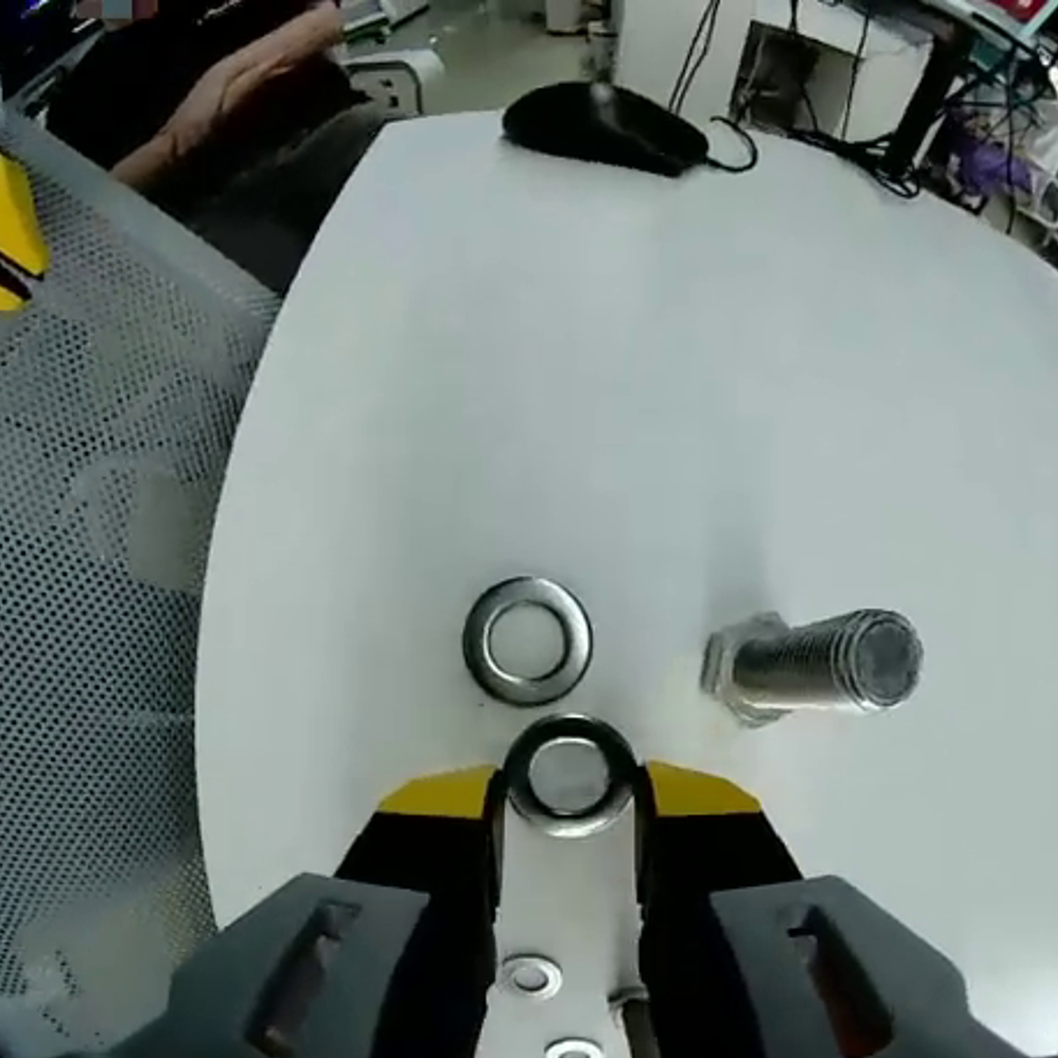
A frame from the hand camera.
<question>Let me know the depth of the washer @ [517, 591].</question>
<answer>roughly 14 cm</answer>
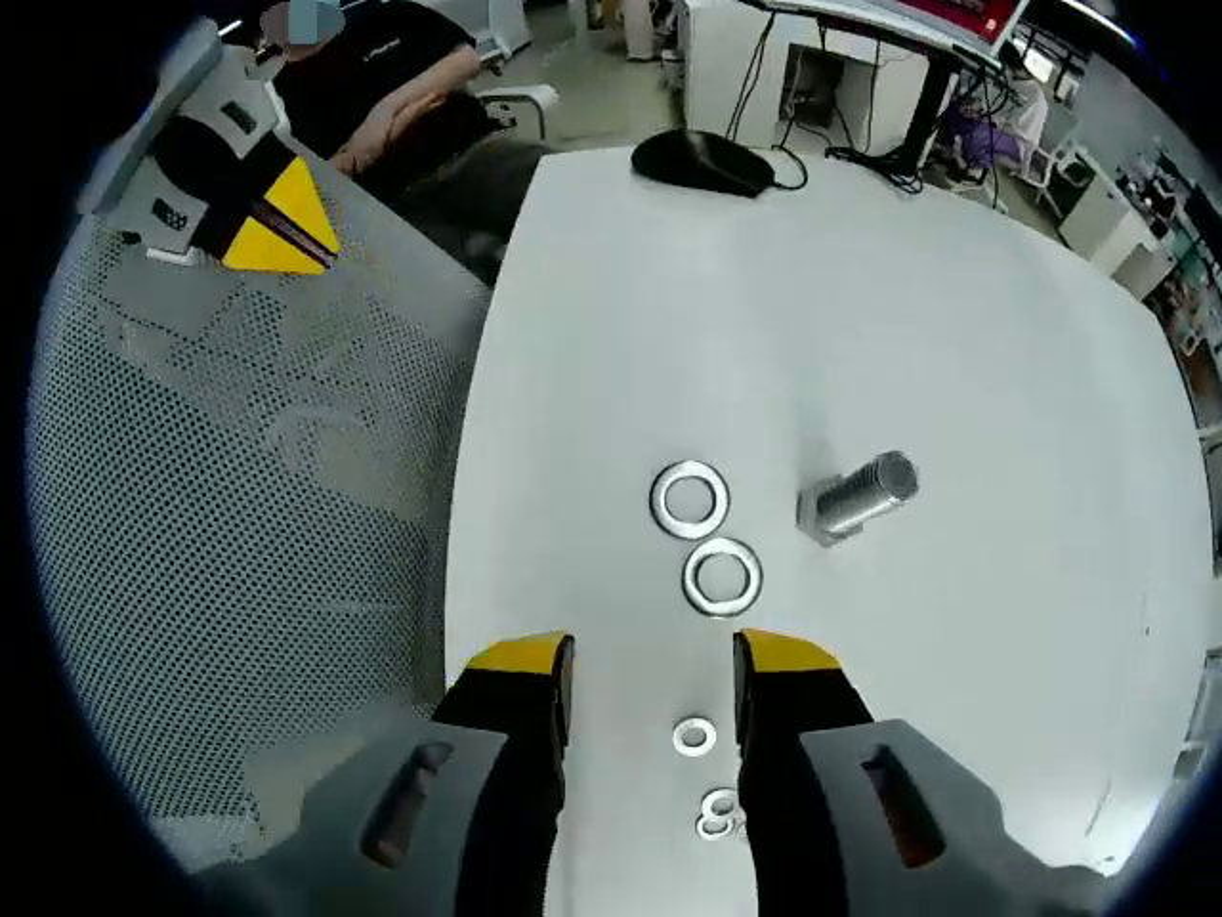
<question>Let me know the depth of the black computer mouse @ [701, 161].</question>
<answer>roughly 23 cm</answer>
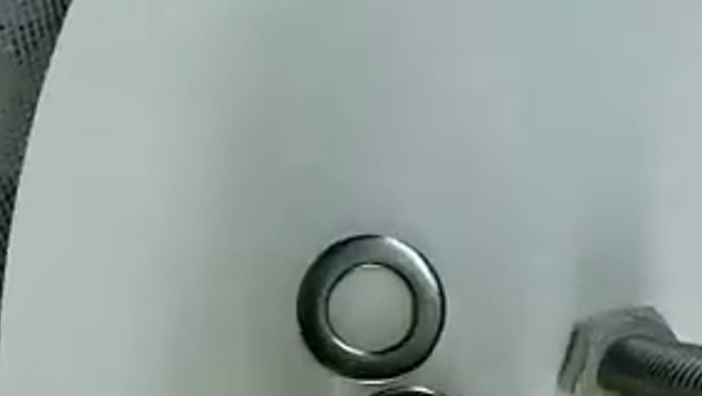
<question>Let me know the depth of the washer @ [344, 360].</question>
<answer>roughly 13 cm</answer>
